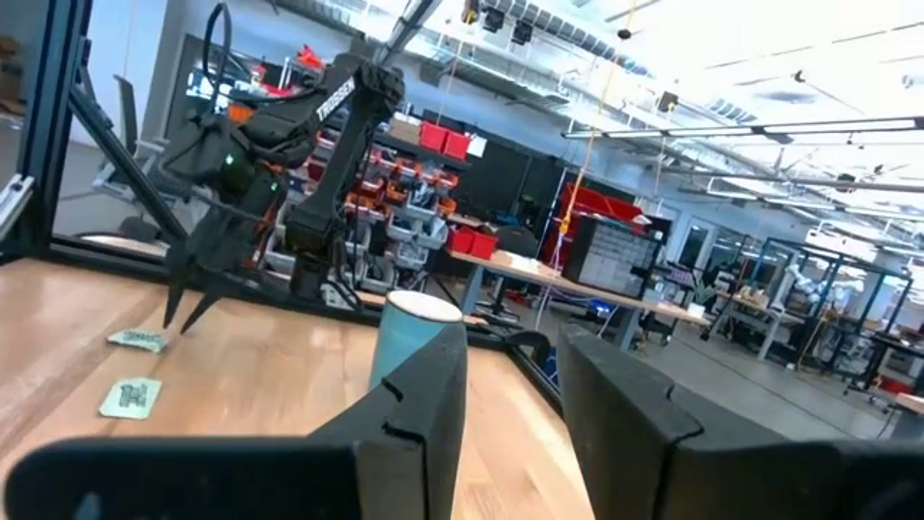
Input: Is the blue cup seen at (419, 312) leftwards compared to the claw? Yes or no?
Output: Yes.
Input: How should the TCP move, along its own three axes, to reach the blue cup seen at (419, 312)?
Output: Left 59 mm, down 173 mm and forward 358 mm.
